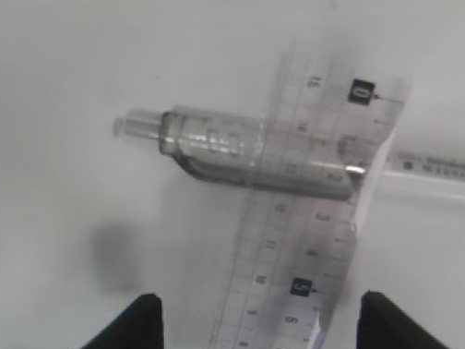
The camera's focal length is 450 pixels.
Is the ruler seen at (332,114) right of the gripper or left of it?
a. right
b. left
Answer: a
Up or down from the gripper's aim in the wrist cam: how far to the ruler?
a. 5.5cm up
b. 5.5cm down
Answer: a
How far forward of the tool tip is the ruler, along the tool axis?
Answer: 0.6cm
